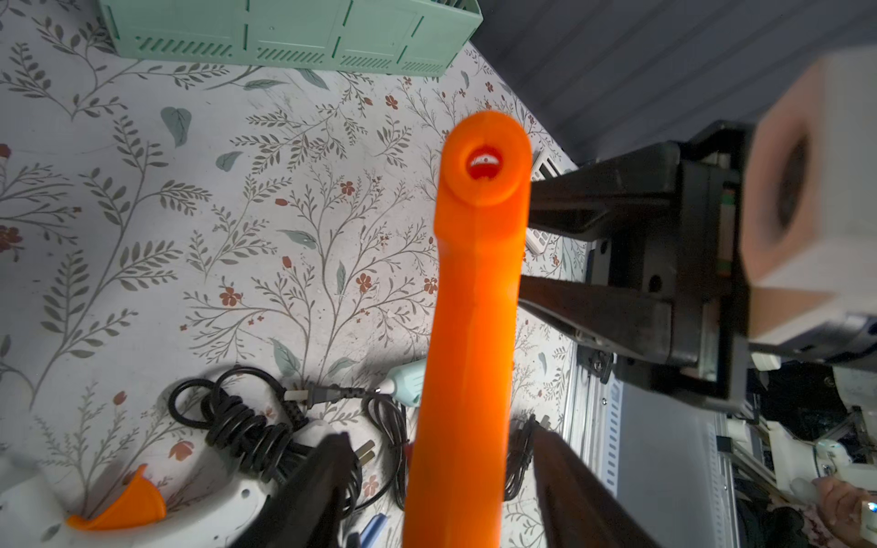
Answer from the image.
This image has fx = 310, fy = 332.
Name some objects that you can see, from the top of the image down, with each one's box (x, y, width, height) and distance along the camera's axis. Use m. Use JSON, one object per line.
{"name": "green plastic basket", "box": [100, 0, 382, 76], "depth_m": 0.328}
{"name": "light green plastic tool", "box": [377, 359, 49, 48], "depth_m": 0.283}
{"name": "black coiled power cord", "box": [168, 366, 194, 150], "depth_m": 0.214}
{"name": "black coiled power cord", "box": [358, 394, 51, 117], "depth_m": 0.273}
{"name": "black coiled power cord", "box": [504, 414, 37, 87], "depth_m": 0.348}
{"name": "white plastic object", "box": [292, 419, 45, 28], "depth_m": 0.239}
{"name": "white plastic object", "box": [726, 419, 29, 37], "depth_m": 0.708}
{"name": "white plastic object", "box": [765, 421, 59, 73], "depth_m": 0.779}
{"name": "orange plastic funnel", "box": [67, 464, 99, 66], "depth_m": 0.175}

